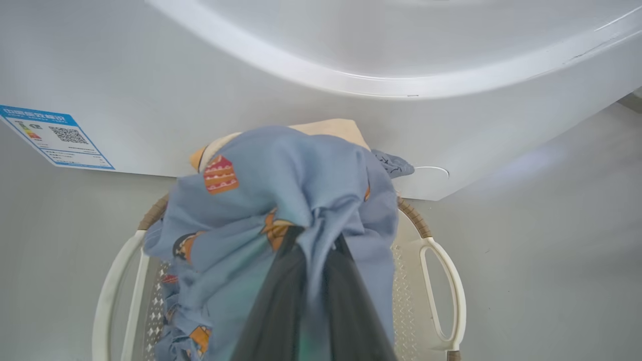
1. What's the range from the camera to pixel <471, 14>? Answer in a sentence.
The estimated depth of pixel <471, 14> from the camera is 17.6 centimetres.
2. Guess how far pixel <362, 30> is from the lens. Answer in a sentence.
Relative to the camera, pixel <362, 30> sits at a depth of 18.2 centimetres.
3. Seen from the camera, which is farther off, pixel <67, 53> or pixel <51, 139>? Answer in a sentence.
Seen from the camera, of pixel <67, 53> and pixel <51, 139> the further one is pixel <51, 139>.
4. Distance of pixel <493, 62> from the lens? Answer in a sentence.
Pixel <493, 62> lies at roughly 20.7 centimetres from the camera.
5. please estimate depth for pixel <64, 31>
Answer in a sentence.
In camera coordinates, pixel <64, 31> has a depth of 14.1 centimetres.
